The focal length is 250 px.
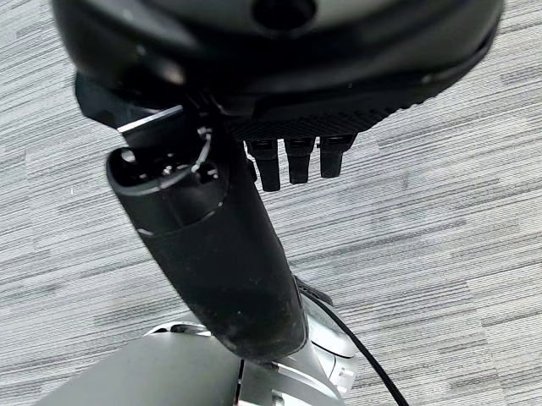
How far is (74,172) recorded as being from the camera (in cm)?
70.6

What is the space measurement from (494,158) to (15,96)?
4.465 feet

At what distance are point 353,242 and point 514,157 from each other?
38.6 centimetres

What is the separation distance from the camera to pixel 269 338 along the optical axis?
10.5cm

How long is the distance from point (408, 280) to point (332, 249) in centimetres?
17.6

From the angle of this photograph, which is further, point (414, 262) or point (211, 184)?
point (414, 262)

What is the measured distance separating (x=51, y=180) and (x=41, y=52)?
0.467 metres

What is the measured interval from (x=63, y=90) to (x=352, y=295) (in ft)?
3.300

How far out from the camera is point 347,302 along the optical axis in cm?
57.6

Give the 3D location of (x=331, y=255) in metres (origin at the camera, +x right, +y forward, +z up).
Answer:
(0.141, 0.586, -0.101)

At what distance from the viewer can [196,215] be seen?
0.065 meters

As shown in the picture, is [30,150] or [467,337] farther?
[30,150]

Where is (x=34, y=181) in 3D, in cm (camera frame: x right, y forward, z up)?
(-67.8, 73.2, 8.5)

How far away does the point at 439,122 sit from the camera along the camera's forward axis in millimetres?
579

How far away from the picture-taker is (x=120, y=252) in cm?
64.4

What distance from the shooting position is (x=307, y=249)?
0.595 metres

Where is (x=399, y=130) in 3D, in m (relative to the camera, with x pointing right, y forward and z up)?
(0.298, 0.591, 0.185)

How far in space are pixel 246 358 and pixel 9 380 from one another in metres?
0.917

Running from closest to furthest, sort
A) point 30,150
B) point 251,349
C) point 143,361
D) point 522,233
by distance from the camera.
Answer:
point 251,349
point 143,361
point 522,233
point 30,150

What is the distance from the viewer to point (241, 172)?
0.070 metres

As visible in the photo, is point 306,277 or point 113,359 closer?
point 113,359

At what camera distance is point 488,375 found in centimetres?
53.3

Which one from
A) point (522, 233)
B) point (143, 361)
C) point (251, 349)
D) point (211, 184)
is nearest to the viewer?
point (211, 184)
